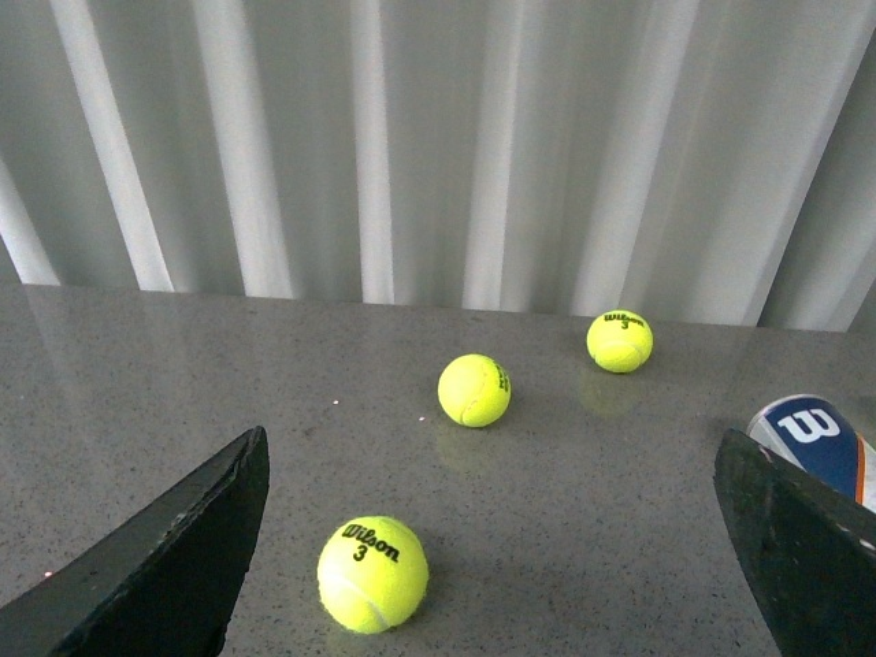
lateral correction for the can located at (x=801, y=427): right
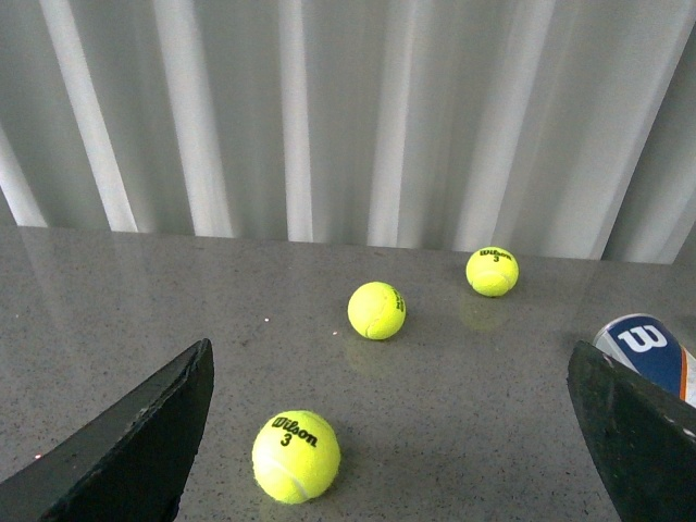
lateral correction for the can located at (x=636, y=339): right
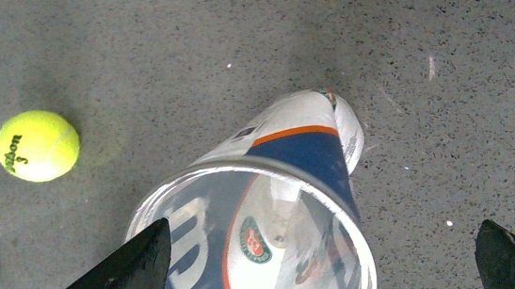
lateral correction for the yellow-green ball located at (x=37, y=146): left
